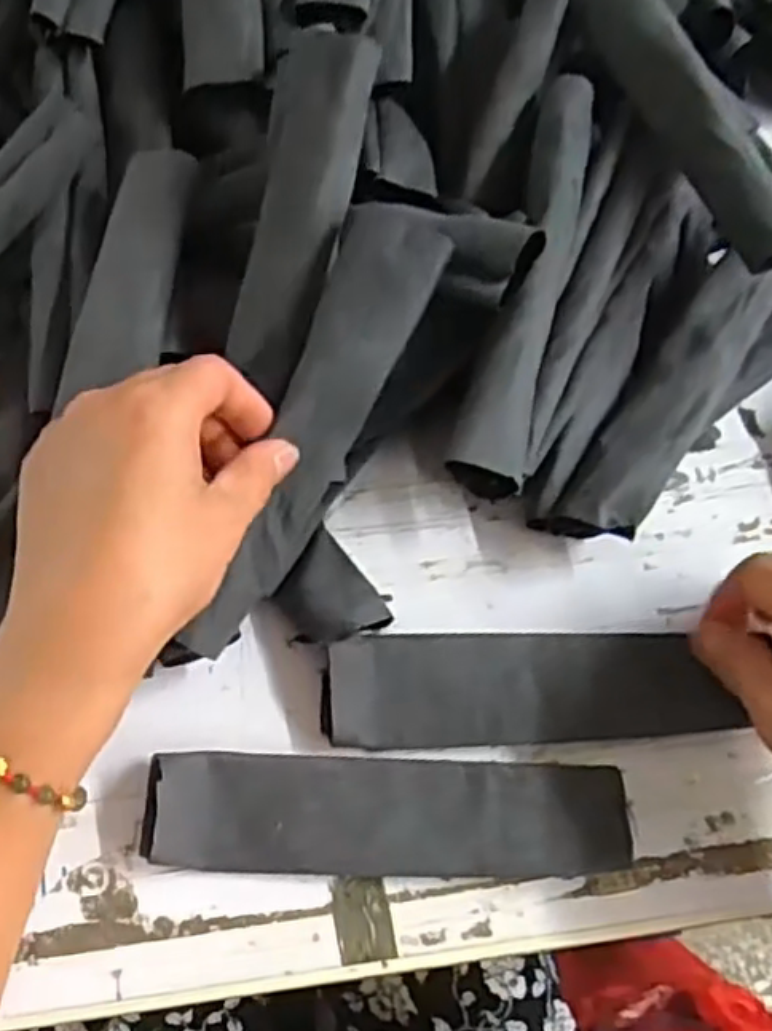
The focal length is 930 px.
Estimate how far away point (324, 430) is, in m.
0.361
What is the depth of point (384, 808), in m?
0.355
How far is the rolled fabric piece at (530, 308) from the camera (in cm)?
37.2
